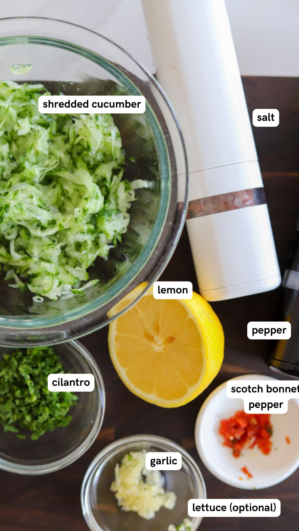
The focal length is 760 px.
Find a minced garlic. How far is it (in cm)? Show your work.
Pixel: (140, 487)
Edge pixels: (121, 460), (158, 510)
Span in the image = sqrt((158 - 121)^2 + (510 - 460)^2) = 62 px
Actual span: about 4.0 cm
Depth = focal length * actual span / span in the image = 760 * 4.0 / 62 = 49.0 cm
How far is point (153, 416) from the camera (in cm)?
48.5
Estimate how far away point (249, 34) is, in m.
0.50
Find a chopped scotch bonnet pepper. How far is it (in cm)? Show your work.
Pixel: (247, 431)
Edge pixels: (219, 431), (272, 432)
Span in the image = sqrt((272 - 219)^2 + (432 - 431)^2) = 53 px
Actual span: about 3.4 cm
Depth = focal length * actual span / span in the image = 760 * 3.4 / 53 = 48.8 cm
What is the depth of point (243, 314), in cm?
48.2
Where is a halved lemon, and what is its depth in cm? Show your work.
Pixel: (166, 347)
Edge pixels: (115, 319), (215, 374)
Span in the image = sqrt((215 - 115)^2 + (374 - 319)^2) = 114 px
Actual span: about 6.9 cm
Depth = focal length * actual span / span in the image = 760 * 6.9 / 114 = 46.0 cm
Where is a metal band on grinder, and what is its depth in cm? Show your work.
Pixel: (225, 202)
Edge pixels: (187, 212), (264, 195)
Span in the image = sqrt((264 - 187)^2 + (212 - 195)^2) = 79 px
Actual span: about 4.4 cm
Depth = focal length * actual span / span in the image = 760 * 4.4 / 79 = 42.3 cm
